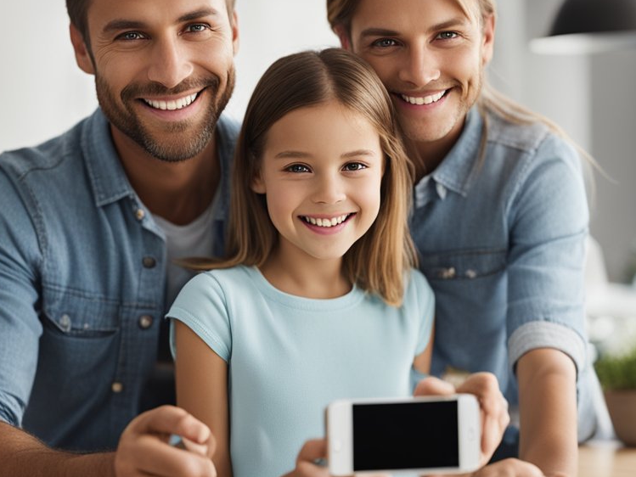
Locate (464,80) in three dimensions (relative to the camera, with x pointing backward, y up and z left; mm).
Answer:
(-1711, 218, -201)

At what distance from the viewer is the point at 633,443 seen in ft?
6.29

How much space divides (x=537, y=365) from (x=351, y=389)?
0.26 m

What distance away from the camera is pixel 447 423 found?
46.9 inches

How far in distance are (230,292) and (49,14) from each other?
9.83 ft

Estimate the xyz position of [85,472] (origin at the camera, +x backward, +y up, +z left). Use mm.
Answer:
(-1277, -242, 241)

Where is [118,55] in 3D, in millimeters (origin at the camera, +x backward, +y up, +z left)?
(-1654, 246, 269)

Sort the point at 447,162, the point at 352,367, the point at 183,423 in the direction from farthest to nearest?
1. the point at 447,162
2. the point at 352,367
3. the point at 183,423

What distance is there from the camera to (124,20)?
1630 mm

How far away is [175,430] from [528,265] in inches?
29.0

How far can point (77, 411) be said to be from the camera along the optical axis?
173 centimetres

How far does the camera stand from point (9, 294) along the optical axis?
1.59m

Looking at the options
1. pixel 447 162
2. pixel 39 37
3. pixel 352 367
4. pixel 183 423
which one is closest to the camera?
pixel 183 423

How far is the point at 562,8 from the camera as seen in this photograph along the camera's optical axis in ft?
11.6

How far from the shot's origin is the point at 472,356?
181 centimetres

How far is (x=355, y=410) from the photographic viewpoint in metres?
1.16

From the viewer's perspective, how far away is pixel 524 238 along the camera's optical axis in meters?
1.77

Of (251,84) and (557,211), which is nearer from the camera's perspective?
(557,211)

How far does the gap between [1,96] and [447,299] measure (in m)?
2.78

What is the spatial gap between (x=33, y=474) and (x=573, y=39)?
266 cm

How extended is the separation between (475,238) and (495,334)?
146 millimetres

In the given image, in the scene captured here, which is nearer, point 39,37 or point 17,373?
point 17,373

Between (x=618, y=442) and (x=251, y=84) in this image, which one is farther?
(x=251, y=84)
